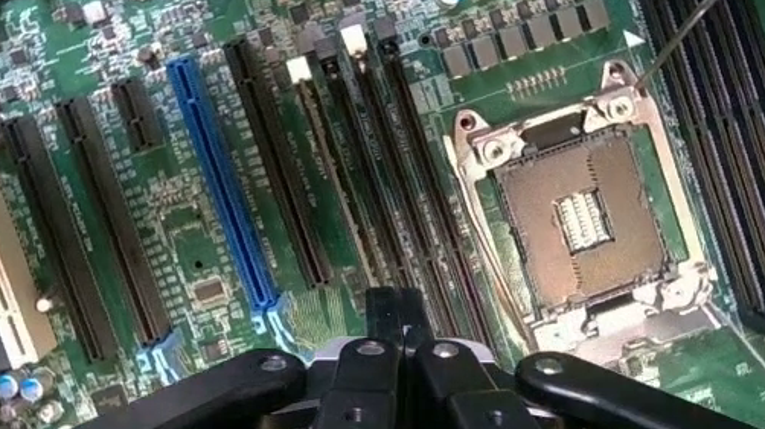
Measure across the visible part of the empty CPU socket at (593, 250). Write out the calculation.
Physical size ≈ 8.7 cm
Edge pixels: (549, 111), (624, 346)
Size in pixels = √((624 - 549)² + (346 - 111)²) = 247 px
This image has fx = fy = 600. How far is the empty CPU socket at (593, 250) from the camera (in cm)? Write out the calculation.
Depth = focal length × physical size / size in pixels = 600 × 8.7 / 247 = 21.1 cm
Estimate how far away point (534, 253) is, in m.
0.213
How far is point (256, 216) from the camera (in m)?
0.214
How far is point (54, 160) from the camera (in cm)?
21.3
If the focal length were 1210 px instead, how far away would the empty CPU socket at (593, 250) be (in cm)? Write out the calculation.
Depth = focal length × physical size / size in pixels = 1210 × 8.7 / 247 = 42.6 cm
